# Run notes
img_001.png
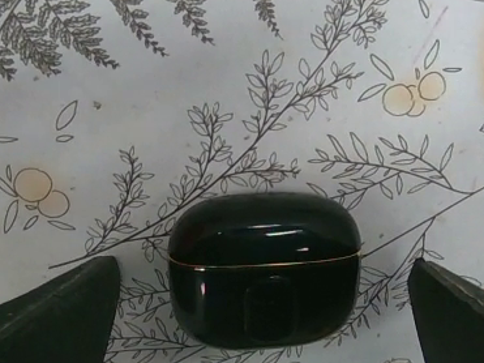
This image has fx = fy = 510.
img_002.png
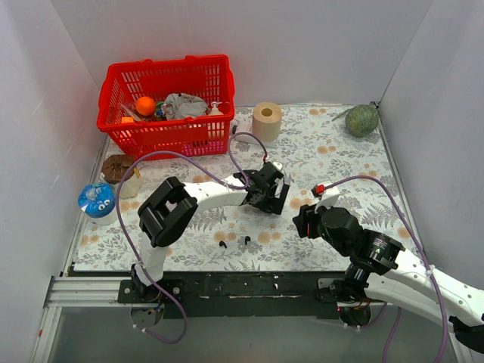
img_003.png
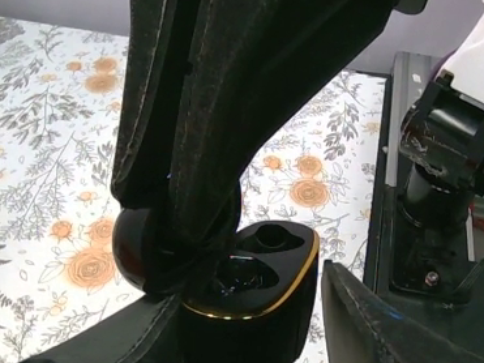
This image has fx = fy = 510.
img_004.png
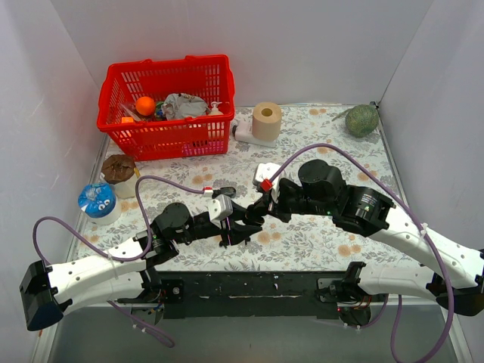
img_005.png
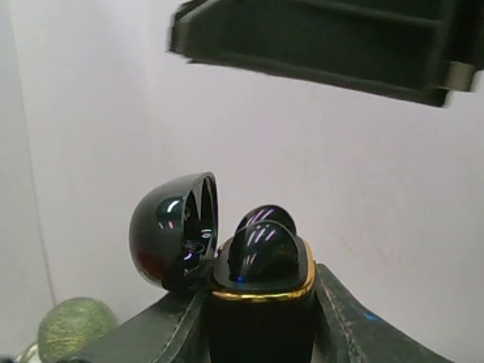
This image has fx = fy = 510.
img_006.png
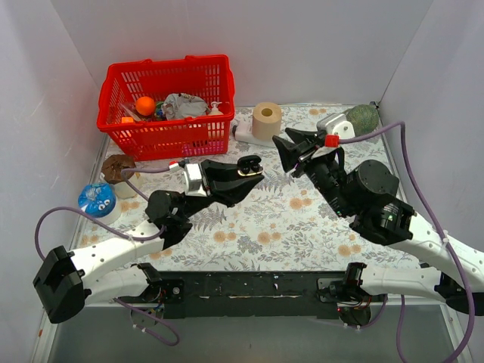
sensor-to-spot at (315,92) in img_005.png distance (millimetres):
691
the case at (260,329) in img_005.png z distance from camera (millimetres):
109
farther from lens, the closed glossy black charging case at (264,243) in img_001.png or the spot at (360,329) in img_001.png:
spot at (360,329) in img_001.png
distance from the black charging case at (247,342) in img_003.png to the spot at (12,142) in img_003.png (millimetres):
532
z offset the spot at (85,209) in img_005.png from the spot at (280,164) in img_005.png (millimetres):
145
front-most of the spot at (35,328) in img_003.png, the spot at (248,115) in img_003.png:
spot at (248,115) in img_003.png
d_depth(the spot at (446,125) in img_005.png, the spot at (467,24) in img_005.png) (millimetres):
470
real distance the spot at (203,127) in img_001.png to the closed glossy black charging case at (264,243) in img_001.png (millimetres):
37
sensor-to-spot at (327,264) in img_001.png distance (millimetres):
134
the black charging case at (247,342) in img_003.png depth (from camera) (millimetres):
103
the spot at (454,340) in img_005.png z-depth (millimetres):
702
